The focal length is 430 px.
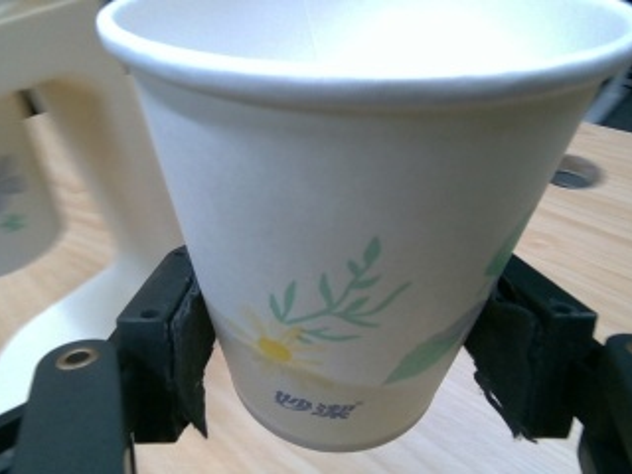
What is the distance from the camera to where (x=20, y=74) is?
0.129 m

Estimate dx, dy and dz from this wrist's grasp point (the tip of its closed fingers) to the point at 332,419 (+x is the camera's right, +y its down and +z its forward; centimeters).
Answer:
(-0.1, 2.7, -3.4)

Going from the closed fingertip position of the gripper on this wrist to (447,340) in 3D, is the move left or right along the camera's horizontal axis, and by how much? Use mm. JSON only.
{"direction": "right", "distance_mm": 17}

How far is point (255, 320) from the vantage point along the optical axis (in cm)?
6.6

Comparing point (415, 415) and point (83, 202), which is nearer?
point (415, 415)

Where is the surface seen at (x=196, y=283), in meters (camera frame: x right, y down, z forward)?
(-0.023, 0.009, 0.083)

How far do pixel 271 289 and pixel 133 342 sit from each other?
2.7 cm

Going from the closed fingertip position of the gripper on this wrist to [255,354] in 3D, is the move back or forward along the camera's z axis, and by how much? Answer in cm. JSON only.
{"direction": "back", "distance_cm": 4.0}

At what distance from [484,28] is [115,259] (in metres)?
0.280

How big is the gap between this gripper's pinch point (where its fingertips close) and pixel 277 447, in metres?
0.139

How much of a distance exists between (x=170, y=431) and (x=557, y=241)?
29.5 cm

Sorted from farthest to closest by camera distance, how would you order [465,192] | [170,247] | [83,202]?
[83,202], [170,247], [465,192]

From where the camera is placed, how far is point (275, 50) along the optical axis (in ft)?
0.286

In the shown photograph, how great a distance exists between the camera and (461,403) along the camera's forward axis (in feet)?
0.720

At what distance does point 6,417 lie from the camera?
0.060 m

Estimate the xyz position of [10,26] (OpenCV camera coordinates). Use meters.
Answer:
(-0.090, -0.062, 0.122)

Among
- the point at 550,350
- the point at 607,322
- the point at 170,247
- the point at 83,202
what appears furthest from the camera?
the point at 83,202

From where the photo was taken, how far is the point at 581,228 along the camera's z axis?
11.95 inches

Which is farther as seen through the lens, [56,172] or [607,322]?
[56,172]

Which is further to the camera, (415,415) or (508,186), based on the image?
(415,415)

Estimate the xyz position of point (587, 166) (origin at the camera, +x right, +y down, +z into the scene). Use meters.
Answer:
(0.220, -0.057, 0.356)

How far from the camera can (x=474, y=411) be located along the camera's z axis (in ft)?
0.708

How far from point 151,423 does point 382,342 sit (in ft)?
0.135

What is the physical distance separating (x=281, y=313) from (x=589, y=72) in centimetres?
4.5

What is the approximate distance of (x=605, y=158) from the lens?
1.186ft

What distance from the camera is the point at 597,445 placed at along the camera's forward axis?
6.7cm

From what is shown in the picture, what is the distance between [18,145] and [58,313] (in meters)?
0.149
